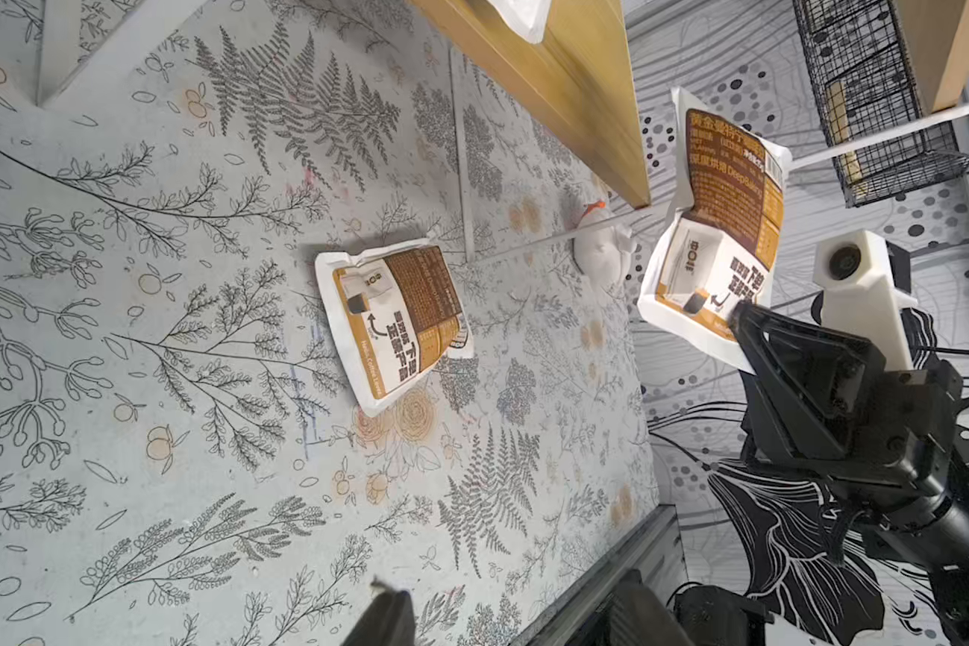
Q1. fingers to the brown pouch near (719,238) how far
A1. Approximately 18.5 cm.

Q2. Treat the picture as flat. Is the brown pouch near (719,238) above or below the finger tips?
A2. Above.

